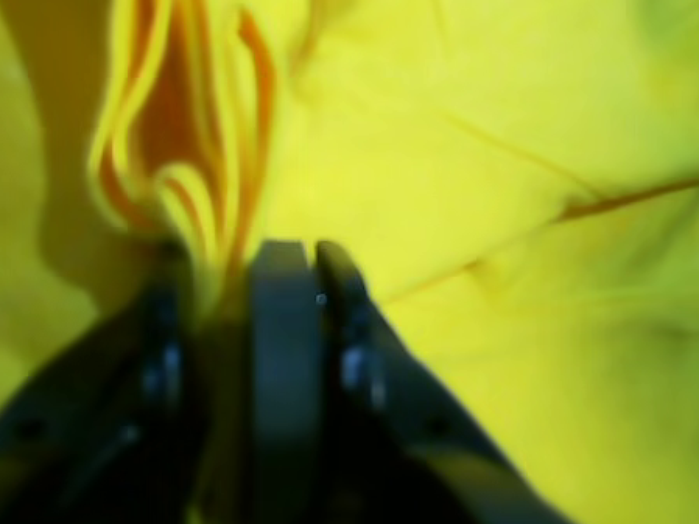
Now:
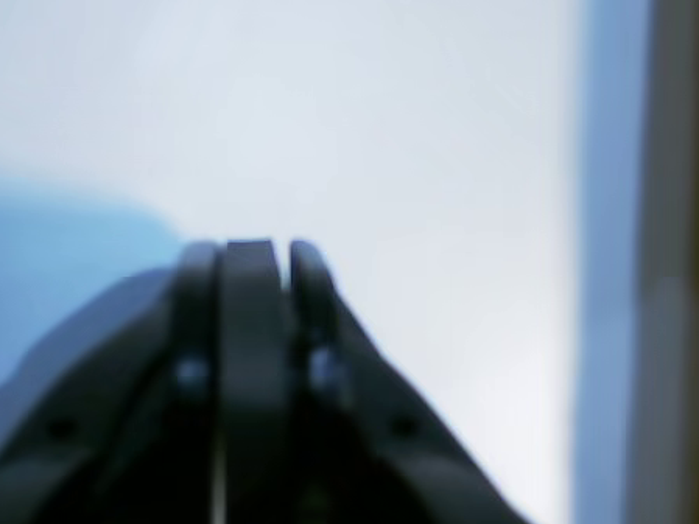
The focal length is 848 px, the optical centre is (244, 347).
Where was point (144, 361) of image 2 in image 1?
on the gripper
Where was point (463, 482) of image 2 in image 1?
on the gripper
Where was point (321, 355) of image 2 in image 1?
on the gripper
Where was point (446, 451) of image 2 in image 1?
on the gripper
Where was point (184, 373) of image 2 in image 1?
on the gripper
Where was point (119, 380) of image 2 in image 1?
on the gripper
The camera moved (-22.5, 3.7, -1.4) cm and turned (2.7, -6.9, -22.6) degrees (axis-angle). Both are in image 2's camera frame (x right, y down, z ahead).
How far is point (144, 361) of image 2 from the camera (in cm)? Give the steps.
In image 1: it moves with the camera, so can't triangulate
Depth by eye ~ 9.5 cm
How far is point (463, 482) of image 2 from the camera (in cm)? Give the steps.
In image 1: it moves with the camera, so can't triangulate
Depth by eye ~ 7.8 cm
